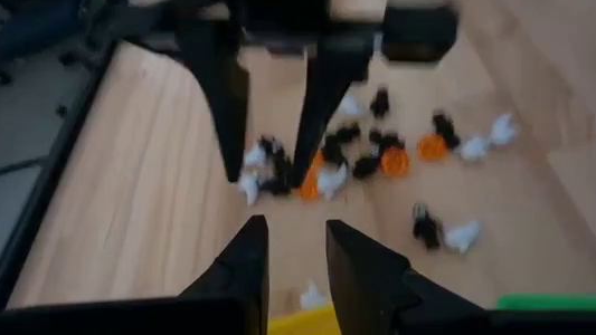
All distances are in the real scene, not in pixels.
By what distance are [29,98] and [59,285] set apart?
3.15 m

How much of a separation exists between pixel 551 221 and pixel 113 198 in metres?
0.42

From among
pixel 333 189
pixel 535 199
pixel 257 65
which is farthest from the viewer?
pixel 257 65

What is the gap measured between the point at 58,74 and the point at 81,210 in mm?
3097

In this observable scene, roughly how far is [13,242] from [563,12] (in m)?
0.64

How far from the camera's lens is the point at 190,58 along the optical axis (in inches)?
7.51

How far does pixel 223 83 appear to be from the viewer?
19.6 centimetres

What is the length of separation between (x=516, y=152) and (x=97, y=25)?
2470mm

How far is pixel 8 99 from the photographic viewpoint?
2902 mm

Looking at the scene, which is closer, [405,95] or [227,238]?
[227,238]

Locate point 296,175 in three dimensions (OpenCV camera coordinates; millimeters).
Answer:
(-1, 5, 204)

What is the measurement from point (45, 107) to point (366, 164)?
3025 mm

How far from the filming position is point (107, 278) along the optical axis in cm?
34.4

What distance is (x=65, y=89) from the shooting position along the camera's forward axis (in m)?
2.67

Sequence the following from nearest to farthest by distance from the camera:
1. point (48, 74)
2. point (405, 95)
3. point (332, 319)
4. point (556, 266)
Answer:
point (332, 319) → point (556, 266) → point (405, 95) → point (48, 74)

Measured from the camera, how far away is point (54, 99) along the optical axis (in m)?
2.63

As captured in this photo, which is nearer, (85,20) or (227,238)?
(227,238)

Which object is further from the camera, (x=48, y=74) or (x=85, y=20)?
(x=48, y=74)

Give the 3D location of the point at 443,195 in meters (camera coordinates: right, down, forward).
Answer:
(0.116, 0.023, 0.294)

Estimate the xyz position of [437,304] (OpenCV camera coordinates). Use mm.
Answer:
(23, 23, 61)

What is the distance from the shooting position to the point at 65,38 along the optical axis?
1939 millimetres

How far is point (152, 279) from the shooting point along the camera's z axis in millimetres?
327

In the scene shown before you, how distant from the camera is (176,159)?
0.42 metres
